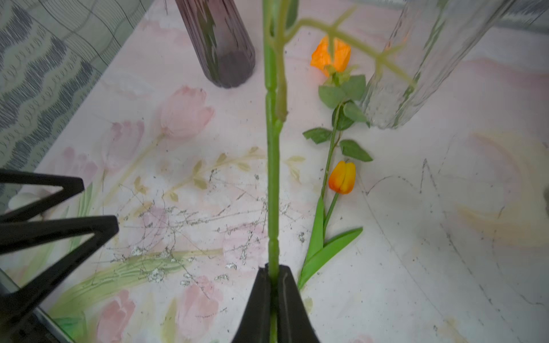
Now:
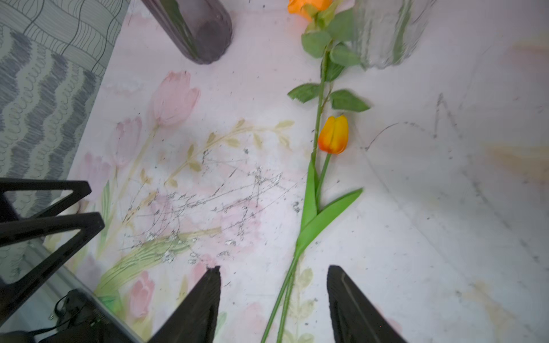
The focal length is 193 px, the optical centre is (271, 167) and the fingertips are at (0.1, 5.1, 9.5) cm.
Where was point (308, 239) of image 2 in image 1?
[313, 270]
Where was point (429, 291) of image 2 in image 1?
[412, 325]
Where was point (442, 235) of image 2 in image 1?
[424, 275]
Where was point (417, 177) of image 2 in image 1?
[406, 224]
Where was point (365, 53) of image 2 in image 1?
[372, 115]
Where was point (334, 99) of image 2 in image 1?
[344, 147]
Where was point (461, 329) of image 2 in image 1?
out of view
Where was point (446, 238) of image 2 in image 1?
[427, 279]
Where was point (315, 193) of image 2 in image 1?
[323, 227]
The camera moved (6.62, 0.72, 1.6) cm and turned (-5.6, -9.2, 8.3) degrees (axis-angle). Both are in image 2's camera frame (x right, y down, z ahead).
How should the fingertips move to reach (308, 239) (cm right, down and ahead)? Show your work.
Match in image 1: (313, 270)
Lens distortion: small
Without the rotation = (313, 270) rotated by (5.6, 9.2, -8.3) degrees = (358, 242)
Disparity in x = 358 - 308 = 50 px
Pixels from centre = 358 - 271 = 87 px
Depth = (focal length × move right - pixels from centre × move ahead) / disparity = (193 × 6.62 - 87 × 1.6) / 50 = (1277.66 - 139.2) / 50 = 1138.46 / 50 = 22.8 cm
Right of the camera ≈ 4.4 cm
Down from the camera ≈ 8.0 cm
Offset = (right, down, depth) - fingertips = (4.4, 8.0, 22.8) - (0.1, 5.1, 9.5) = (4.3, 2.9, 13.3) cm
Between the fingers? no
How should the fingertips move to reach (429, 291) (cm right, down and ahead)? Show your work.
Match in image 1: (412, 325)
Lens distortion: small
Without the rotation = (412, 325) rotated by (5.6, 9.2, -8.3) degrees = (476, 291)
Disparity in x = 476 - 429 = 47 px
Pixels from centre = 476 - 271 = 205 px
Depth = (focal length × move right - pixels from centre × move ahead) / disparity = (193 × 6.62 - 205 × 1.6) / 47 = (1277.66 - 328) / 47 = 949.66 / 47 = 20.2 cm
Right of the camera ≈ 16.5 cm
Down from the camera ≈ 12.1 cm
Offset = (right, down, depth) - fingertips = (16.5, 12.1, 20.2) - (0.1, 5.1, 9.5) = (16.4, 7.0, 10.7) cm
Between the fingers? no
